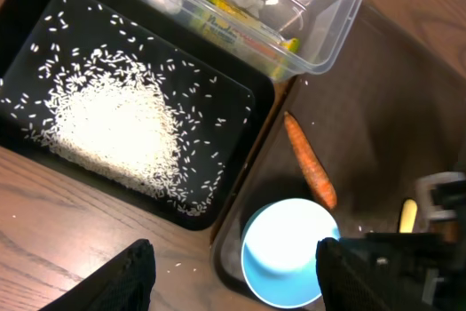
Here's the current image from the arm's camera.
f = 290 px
**sideways and vertical correction to aim the gripper at the black tray @ (1, 59)? Roughly is fine.**
Left 9 inches; up 1 inch

